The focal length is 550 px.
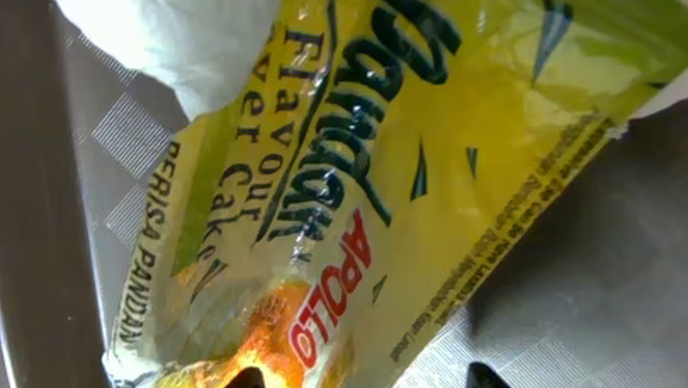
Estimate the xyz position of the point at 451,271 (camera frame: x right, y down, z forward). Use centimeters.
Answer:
(1.4, 1.0, 7.0)

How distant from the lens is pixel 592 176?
95 mm

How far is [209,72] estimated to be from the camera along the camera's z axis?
67 mm

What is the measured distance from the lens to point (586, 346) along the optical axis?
0.104 metres

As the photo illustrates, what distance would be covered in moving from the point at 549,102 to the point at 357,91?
0.081 feet

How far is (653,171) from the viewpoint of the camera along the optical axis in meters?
0.093

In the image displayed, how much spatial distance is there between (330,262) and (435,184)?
0.075 ft

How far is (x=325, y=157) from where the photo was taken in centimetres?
7.9

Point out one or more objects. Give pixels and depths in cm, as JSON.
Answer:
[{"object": "crumpled white napkin", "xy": [182, 0], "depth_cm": 6.5}, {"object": "green-yellow-orange snack wrapper", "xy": [394, 198], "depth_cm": 7.5}]

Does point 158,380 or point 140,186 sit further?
point 140,186

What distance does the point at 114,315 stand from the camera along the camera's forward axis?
0.117 meters

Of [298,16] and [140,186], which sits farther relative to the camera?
[140,186]

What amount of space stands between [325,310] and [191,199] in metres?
0.027

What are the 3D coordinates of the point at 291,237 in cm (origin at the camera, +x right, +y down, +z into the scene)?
(-0.8, 0.7, 8.6)

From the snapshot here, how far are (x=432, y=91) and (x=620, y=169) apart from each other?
1.77 inches

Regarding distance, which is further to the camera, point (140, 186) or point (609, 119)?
point (140, 186)

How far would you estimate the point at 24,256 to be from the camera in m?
0.115

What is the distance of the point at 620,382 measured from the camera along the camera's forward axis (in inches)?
4.11
